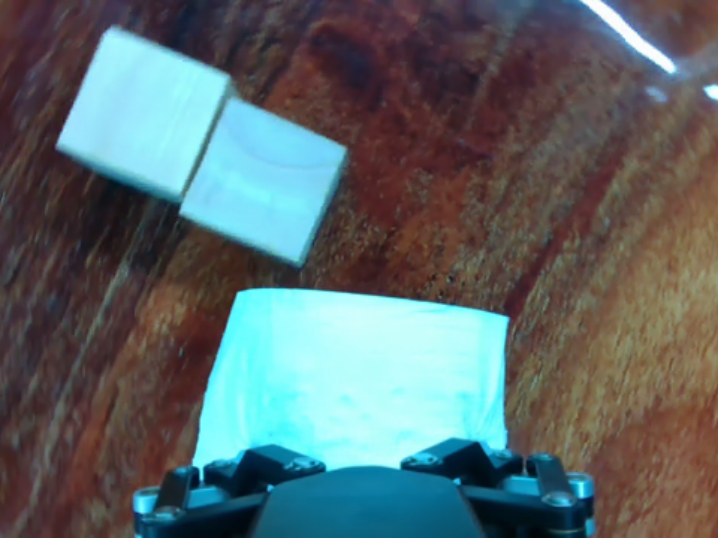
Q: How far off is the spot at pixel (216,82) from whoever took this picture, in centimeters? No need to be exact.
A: 31 cm.
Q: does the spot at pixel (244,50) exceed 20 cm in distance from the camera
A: Yes.
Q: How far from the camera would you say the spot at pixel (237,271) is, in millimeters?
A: 366 mm, roughly.
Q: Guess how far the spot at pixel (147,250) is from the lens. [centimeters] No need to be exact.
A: Somewhere near 36 cm.
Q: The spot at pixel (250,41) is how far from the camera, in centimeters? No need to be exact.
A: About 37 cm from the camera.
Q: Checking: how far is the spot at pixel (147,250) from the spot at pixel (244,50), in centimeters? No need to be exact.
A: That's roughly 12 cm.
